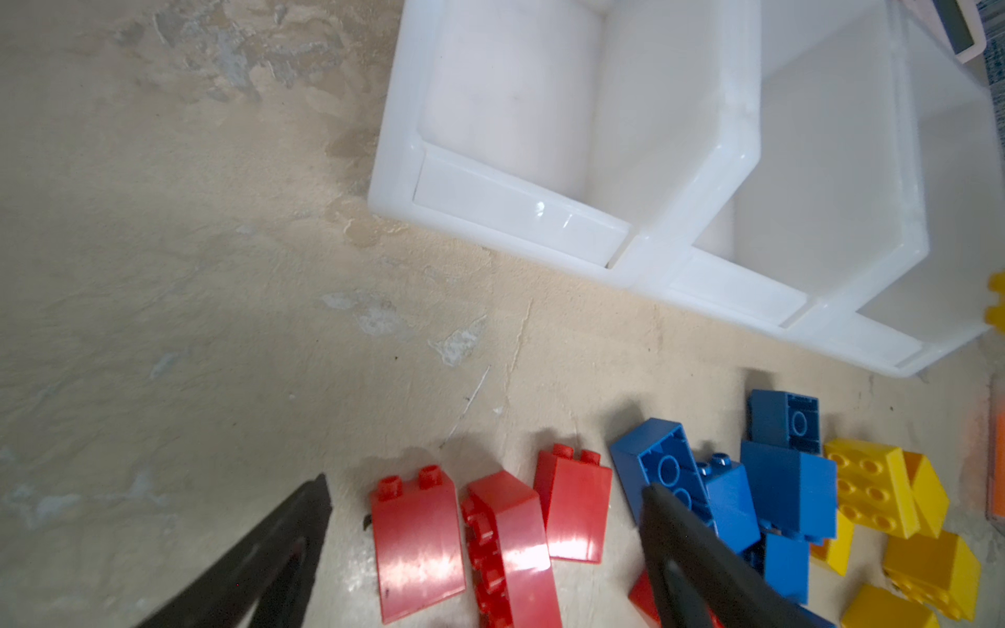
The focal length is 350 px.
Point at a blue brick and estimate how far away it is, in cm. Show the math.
Pixel: (783, 413)
Edges: (750, 413), (819, 427)
Span in the image = √((819 − 750)² + (427 − 413)²) = 70 px
Actual span ≈ 4.1 cm
Distance = focal length × actual span ÷ span in the image = 350 × 4.1 ÷ 70 = 20.5 cm
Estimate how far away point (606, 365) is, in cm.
19.3
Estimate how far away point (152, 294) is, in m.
0.13
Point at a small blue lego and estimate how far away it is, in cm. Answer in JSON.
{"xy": [724, 474], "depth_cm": 19.3}
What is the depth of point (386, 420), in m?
0.15
